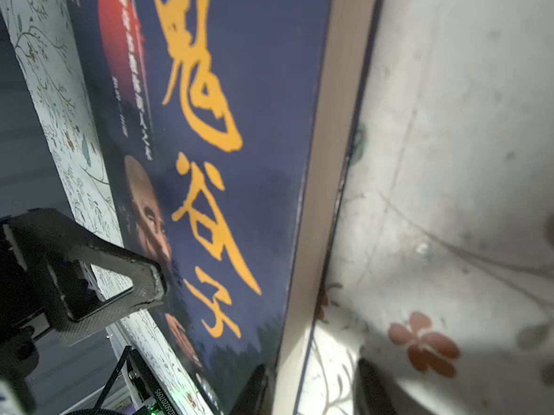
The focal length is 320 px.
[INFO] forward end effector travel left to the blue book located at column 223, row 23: 1.4 cm.
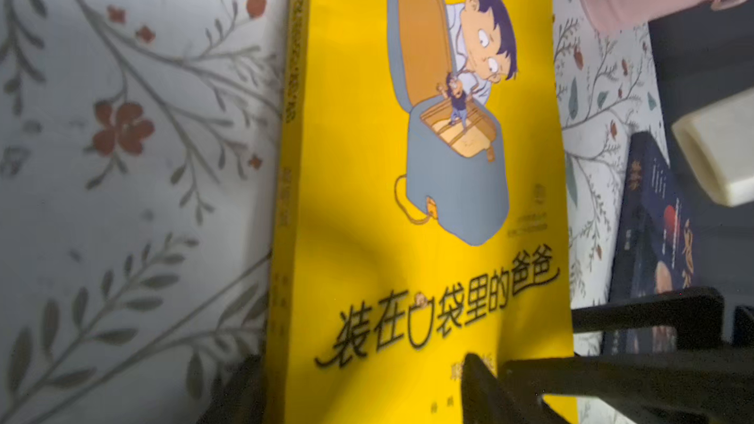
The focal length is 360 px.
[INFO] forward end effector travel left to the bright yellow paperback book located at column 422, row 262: 2.8 cm.
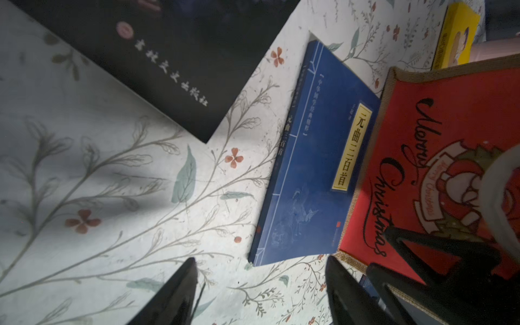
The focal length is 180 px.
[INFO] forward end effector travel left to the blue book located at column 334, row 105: 11.4 cm.
